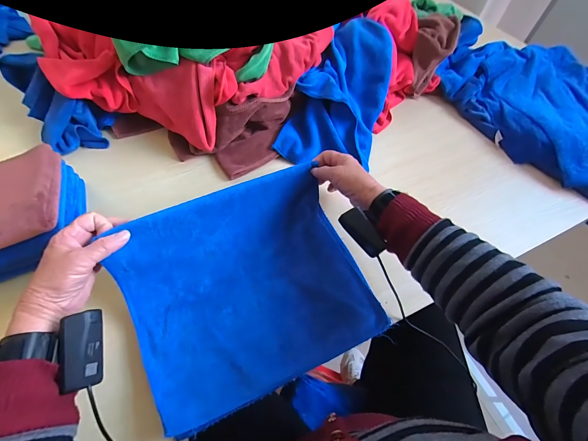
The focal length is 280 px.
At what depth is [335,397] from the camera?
53.1 centimetres

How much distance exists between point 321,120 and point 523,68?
0.567m

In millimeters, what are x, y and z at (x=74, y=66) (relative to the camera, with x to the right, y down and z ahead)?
(-417, -292, 526)

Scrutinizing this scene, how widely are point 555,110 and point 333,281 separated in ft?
2.183

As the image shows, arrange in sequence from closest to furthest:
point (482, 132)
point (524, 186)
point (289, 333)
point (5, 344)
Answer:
point (5, 344), point (289, 333), point (524, 186), point (482, 132)

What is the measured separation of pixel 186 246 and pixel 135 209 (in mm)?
188

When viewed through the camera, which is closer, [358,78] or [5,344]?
[5,344]

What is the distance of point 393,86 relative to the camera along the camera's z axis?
2.173ft

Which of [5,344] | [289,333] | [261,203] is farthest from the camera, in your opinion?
[261,203]

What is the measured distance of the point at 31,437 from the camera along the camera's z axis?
0.737 ft

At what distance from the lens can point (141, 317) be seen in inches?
14.88

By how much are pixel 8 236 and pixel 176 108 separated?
0.330m

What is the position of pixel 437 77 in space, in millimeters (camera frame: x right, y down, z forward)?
(354, -352, 686)

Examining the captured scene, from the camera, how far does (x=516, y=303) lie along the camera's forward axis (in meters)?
0.253

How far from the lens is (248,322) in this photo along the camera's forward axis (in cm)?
38.7

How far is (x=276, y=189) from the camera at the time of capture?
1.435 feet

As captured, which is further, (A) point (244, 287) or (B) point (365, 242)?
(A) point (244, 287)

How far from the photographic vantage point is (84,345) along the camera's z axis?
0.869 feet

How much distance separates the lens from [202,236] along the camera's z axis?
0.399 m

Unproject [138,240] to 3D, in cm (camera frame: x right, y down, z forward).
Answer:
(-19.5, 2.4, 34.7)

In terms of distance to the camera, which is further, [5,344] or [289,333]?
[289,333]

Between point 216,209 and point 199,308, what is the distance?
145mm

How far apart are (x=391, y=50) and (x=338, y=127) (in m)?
0.225
